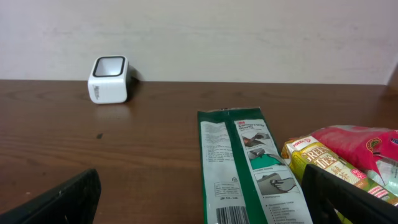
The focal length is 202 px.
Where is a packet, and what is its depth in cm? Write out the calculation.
Position in the image: (249, 168)
Endpoints: (202, 170), (287, 165)
Span in pixels = √((287 - 202)² + (170 - 165)²) = 85 px
Physical span ≈ 12.9 cm
Distance = focal length · physical span / span in pixels = 202 · 12.9 / 85 = 30.7 cm
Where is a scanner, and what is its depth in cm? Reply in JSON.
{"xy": [110, 79], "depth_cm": 47.6}
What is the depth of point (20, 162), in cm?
33.3
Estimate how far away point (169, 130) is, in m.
0.411
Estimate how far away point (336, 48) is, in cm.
56.1
